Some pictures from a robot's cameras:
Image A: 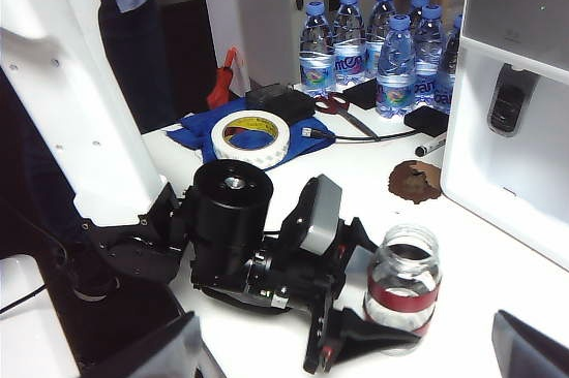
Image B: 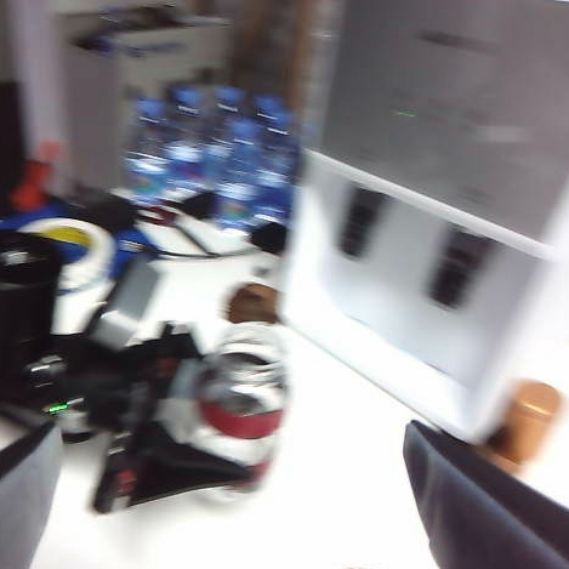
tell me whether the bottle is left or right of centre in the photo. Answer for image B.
Left
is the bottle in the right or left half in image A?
Right
